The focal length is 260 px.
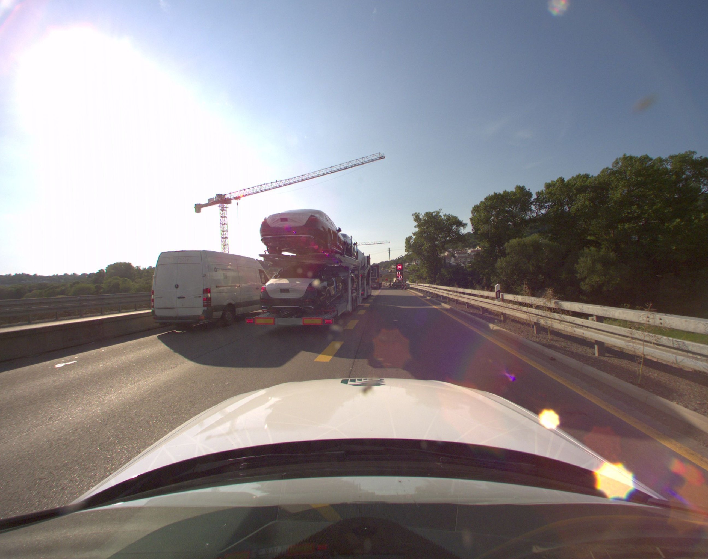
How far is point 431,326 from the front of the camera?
8.13 metres

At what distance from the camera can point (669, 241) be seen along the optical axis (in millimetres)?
46758

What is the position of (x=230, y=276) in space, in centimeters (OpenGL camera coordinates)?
(-459, 5, -950)

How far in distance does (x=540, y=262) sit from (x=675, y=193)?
76.0ft

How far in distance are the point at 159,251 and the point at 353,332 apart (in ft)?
20.4

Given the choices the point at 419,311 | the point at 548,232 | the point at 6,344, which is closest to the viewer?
the point at 6,344

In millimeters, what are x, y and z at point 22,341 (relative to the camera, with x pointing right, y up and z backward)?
(-7272, -1349, -5724)

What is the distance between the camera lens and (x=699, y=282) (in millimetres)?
43902

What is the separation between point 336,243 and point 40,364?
7.45m

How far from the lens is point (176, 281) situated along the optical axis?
772 centimetres

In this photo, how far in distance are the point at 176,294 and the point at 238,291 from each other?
231cm

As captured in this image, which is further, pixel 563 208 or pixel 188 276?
pixel 563 208

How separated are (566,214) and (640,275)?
693 inches

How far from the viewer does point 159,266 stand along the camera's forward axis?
7.80 meters

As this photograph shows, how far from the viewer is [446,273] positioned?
78.2 meters

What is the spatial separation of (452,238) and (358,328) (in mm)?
76442

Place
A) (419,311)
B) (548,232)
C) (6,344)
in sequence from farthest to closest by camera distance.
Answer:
(548,232) → (419,311) → (6,344)

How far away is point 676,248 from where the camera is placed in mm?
49913

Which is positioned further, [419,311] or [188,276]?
[419,311]

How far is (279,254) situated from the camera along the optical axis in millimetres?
7971

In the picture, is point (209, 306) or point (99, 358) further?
point (209, 306)

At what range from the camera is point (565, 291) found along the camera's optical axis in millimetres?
61803

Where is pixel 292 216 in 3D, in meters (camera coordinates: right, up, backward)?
(-1.73, 1.58, -6.95)
